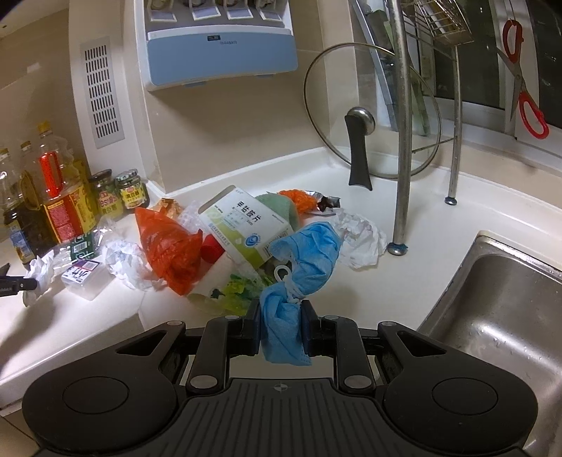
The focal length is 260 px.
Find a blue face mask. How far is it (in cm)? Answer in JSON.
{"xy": [309, 253], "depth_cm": 14.1}
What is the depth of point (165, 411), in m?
0.043
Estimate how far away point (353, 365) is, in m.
0.063
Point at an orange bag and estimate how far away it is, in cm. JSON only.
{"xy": [169, 246], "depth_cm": 30.4}
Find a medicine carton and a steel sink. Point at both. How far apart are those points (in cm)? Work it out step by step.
Medicine carton: pixel (246, 225), depth ~ 30.3 cm
Steel sink: pixel (491, 298), depth ~ 35.0 cm
Difference in the image plane ~ 44.0 cm
Depth difference = 35.0 - 30.3 = 4.7 cm
Straight-line distance = sqrt(difference in the image plane**2 + depth difference**2) = sqrt(44.0**2 + 4.7**2) = 44.3 cm
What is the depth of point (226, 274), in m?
0.286
